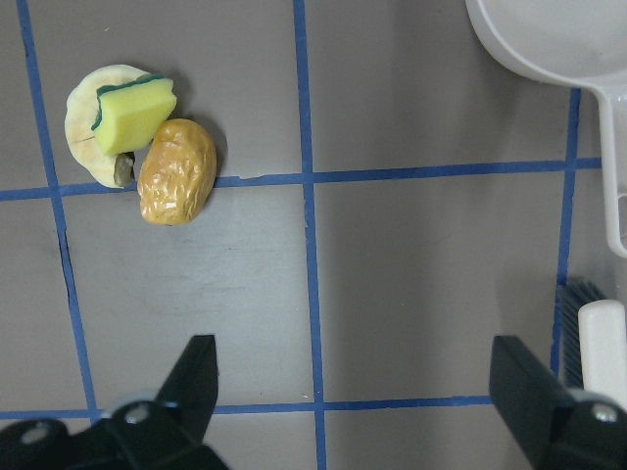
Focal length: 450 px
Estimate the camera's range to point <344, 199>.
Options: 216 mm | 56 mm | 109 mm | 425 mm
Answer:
425 mm
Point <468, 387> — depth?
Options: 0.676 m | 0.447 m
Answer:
0.447 m
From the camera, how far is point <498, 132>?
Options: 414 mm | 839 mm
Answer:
414 mm
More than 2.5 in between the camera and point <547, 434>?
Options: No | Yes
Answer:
Yes
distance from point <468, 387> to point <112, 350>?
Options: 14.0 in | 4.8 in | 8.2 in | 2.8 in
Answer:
14.0 in
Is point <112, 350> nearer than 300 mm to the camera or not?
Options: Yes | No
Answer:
No
